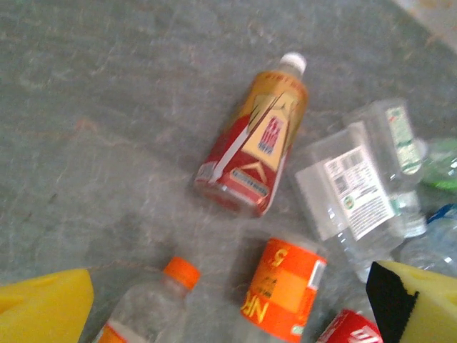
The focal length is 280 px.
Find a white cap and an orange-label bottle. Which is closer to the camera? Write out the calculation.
White cap: at (295, 60), depth ≈ 30.6 cm
Orange-label bottle: at (283, 289), depth ≈ 23.9 cm
Comparison: 23.9 < 30.6
Closer: orange-label bottle
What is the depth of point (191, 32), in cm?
32.1
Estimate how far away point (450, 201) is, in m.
0.413
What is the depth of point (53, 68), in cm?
26.5
